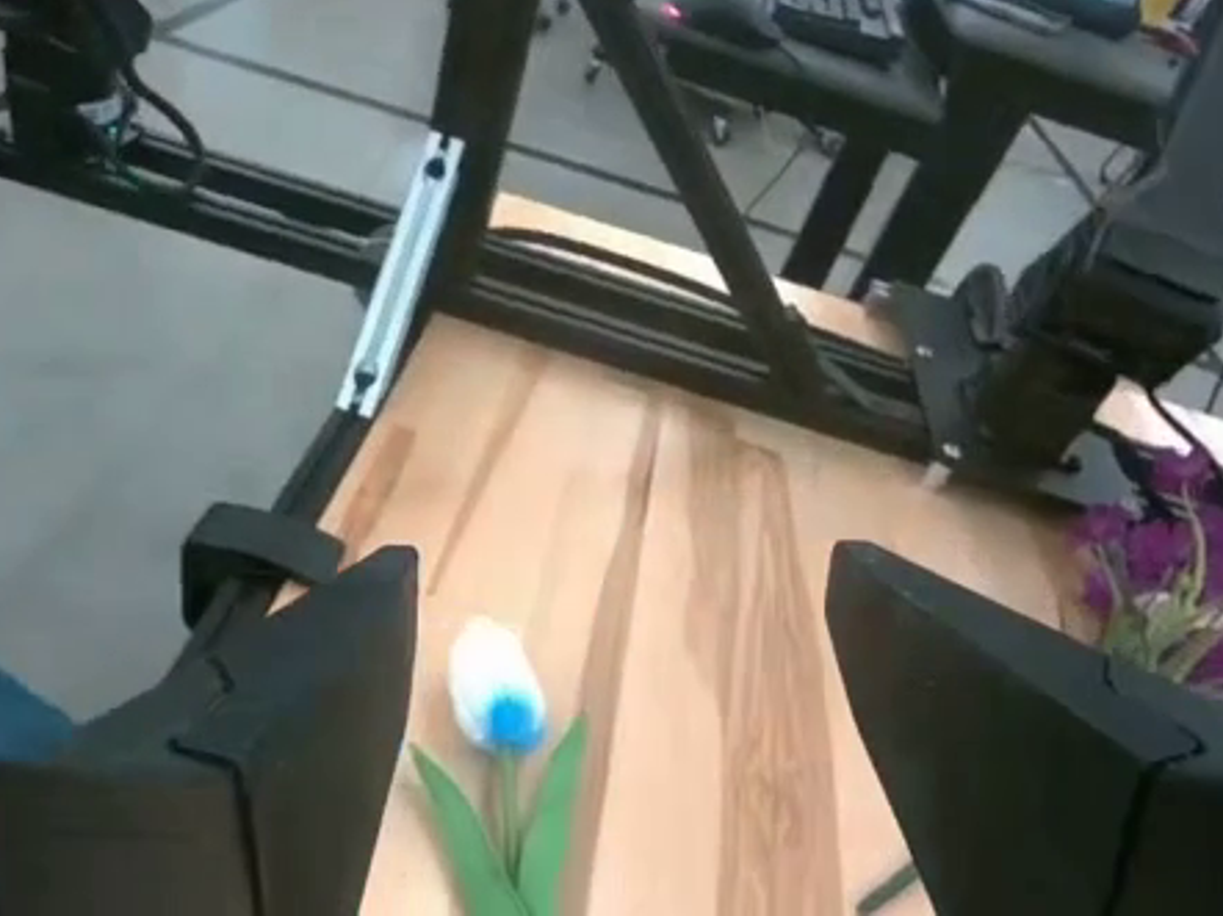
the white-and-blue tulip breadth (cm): 3.2
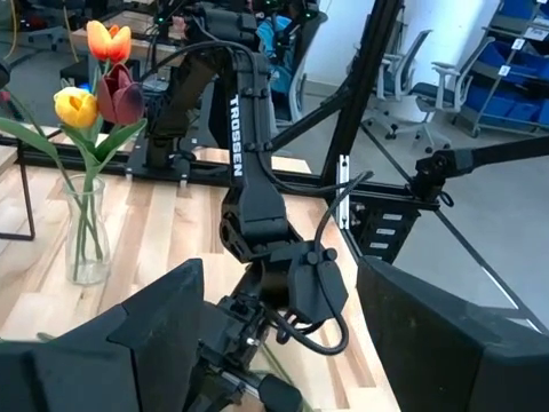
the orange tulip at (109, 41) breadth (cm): 4.8
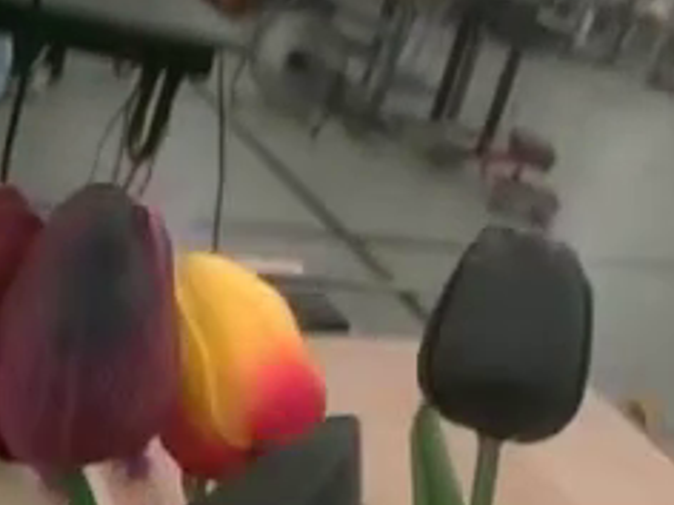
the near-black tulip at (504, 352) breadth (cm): 3.6
